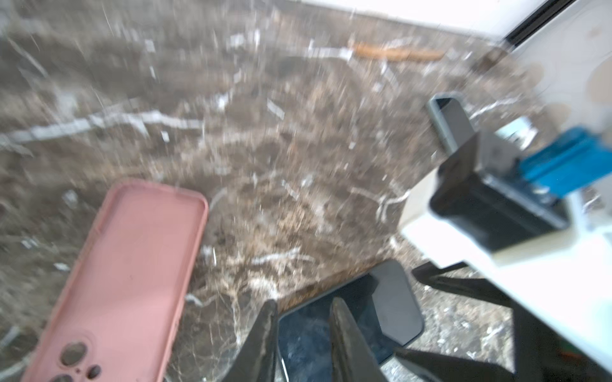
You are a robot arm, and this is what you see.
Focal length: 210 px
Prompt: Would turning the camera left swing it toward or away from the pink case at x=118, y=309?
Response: Toward

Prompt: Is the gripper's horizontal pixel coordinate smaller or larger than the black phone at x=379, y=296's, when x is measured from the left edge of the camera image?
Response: Smaller

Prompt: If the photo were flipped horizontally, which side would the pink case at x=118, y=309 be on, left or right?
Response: Right

